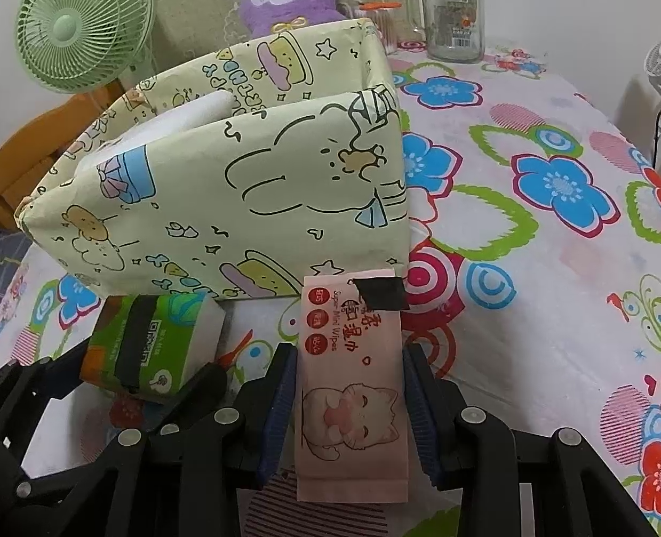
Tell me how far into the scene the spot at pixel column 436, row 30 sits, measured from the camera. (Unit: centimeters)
31.4 cm

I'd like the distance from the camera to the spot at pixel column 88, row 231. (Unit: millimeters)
120 mm

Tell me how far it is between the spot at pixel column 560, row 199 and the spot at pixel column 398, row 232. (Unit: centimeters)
13.4 cm

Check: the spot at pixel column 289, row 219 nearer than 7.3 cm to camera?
no

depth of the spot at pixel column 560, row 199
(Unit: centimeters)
16.8 cm

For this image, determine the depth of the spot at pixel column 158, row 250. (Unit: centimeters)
13.0 cm

